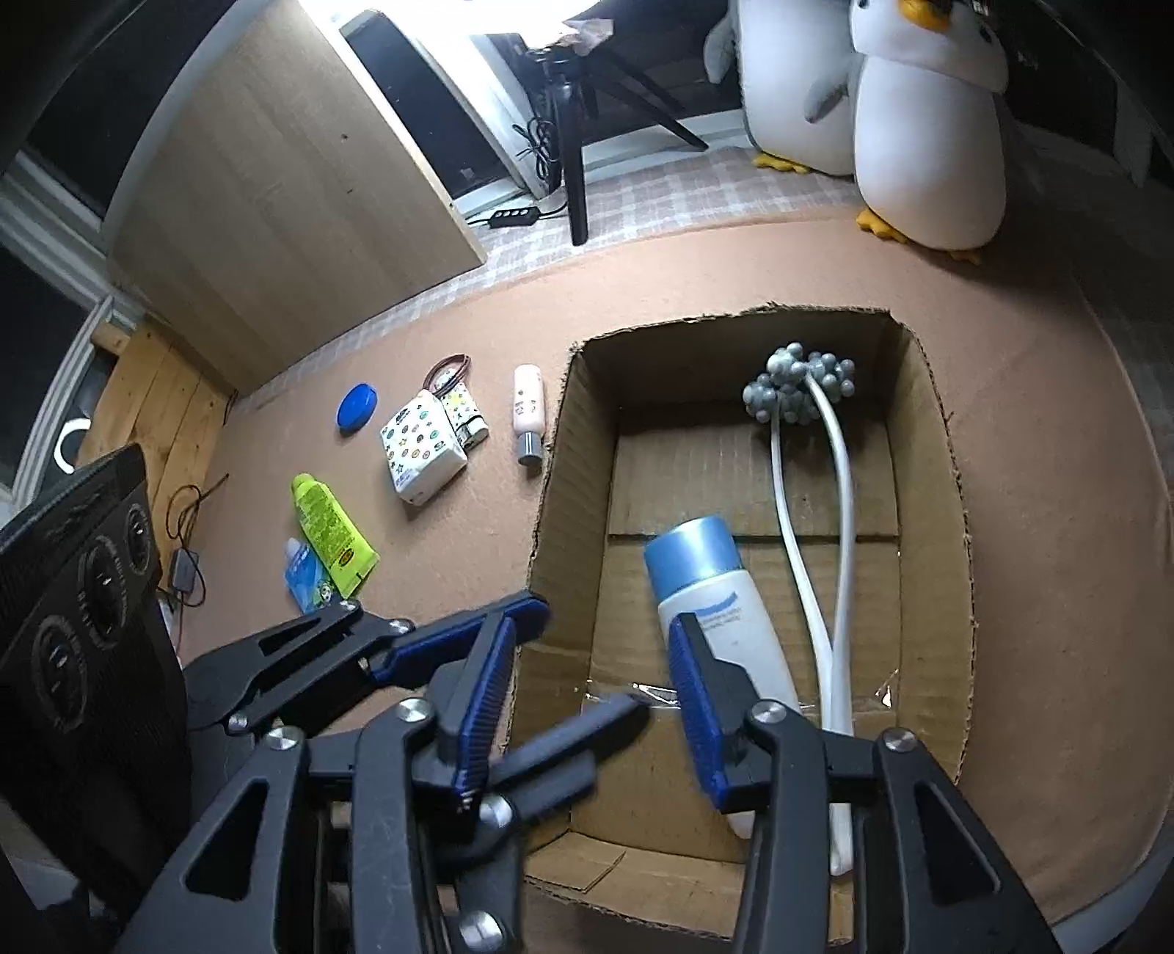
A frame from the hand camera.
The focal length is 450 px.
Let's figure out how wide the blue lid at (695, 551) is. 2.6 cm.
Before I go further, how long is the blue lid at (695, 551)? 4.1 cm.
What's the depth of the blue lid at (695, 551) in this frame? 19.2 cm.
